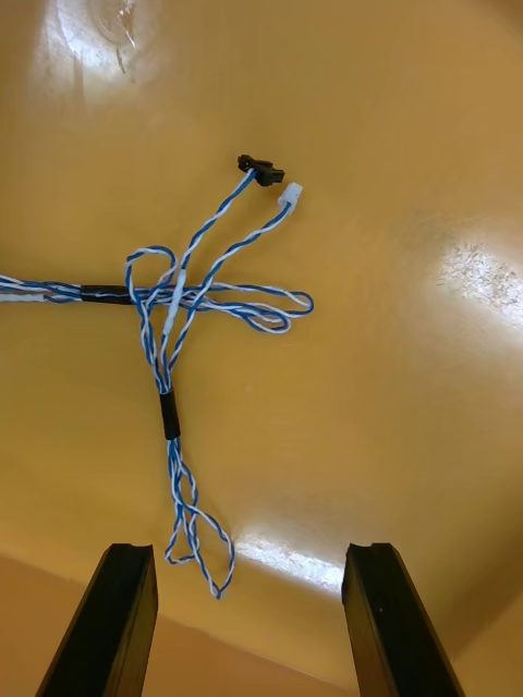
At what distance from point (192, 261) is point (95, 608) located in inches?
4.03

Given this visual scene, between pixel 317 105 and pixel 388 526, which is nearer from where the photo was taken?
pixel 317 105

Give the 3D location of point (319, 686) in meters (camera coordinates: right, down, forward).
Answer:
(0.034, 0.169, 0.213)

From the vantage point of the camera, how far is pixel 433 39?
5.02 inches

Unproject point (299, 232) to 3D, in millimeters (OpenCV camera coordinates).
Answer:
(16, -39, 144)

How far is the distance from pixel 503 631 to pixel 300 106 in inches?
9.51

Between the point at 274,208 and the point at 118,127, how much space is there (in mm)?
55

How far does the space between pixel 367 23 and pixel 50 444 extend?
181mm

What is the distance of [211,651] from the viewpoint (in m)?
0.199

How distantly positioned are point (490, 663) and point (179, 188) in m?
0.247

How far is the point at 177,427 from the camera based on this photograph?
0.163m

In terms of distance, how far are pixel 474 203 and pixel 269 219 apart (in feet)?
0.225

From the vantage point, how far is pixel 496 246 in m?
0.147

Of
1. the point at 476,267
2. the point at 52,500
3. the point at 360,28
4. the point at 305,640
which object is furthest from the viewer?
the point at 305,640

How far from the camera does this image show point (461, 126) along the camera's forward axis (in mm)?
135

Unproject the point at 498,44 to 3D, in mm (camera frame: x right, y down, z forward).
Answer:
(74, -91, 128)

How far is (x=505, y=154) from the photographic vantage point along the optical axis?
137 mm

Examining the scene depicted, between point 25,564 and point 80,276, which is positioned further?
point 25,564

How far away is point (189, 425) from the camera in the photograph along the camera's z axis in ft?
0.547

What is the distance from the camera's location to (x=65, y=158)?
0.136 meters

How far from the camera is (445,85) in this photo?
131 mm

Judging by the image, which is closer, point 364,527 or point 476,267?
point 476,267

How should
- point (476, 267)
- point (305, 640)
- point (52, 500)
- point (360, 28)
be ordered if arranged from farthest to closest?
point (305, 640) → point (52, 500) → point (476, 267) → point (360, 28)
